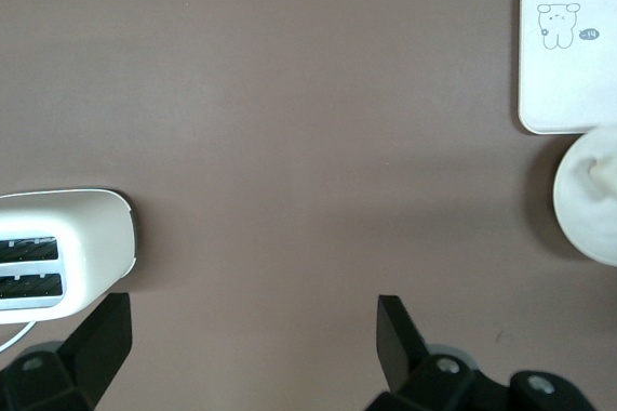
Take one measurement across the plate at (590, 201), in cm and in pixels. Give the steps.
True span ≈ 17.9 cm
Edges: (587, 133), (587, 255)
Apparent span = 255 - 133 = 122 px
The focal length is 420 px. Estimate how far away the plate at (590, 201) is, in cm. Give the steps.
Distance = focal length × true span / apparent span = 420 × 17.9 / 122 = 61.6 cm
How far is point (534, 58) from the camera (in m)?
0.591
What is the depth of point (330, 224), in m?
0.615
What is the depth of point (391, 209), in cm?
61.3
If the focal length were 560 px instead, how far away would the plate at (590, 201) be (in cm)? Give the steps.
Distance = focal length × true span / apparent span = 560 × 17.9 / 122 = 82.2 cm
